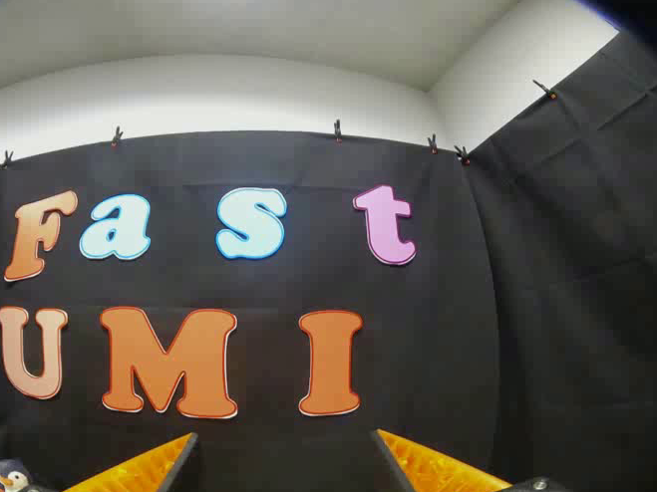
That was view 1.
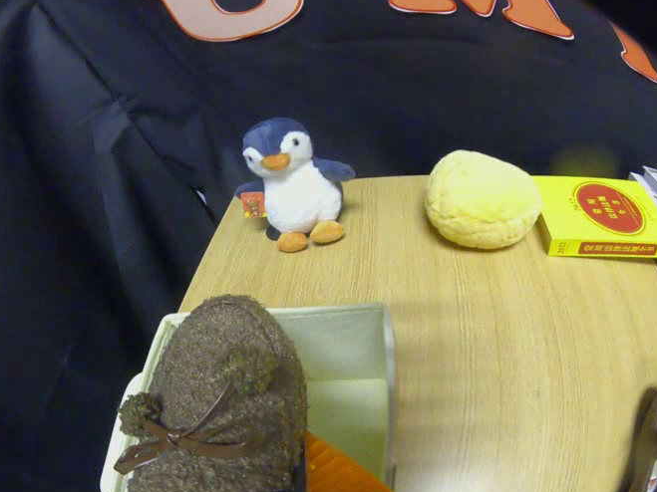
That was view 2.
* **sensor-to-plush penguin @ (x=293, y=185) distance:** 49.9 centimetres
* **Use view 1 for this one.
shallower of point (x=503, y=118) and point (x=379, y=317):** point (x=379, y=317)
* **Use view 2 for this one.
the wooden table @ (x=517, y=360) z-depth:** 32.9 centimetres
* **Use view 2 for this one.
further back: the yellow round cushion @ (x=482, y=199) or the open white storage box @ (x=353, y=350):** the yellow round cushion
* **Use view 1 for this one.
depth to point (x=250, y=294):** 84.1 centimetres
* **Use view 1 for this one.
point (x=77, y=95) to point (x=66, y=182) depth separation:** 38.2 centimetres
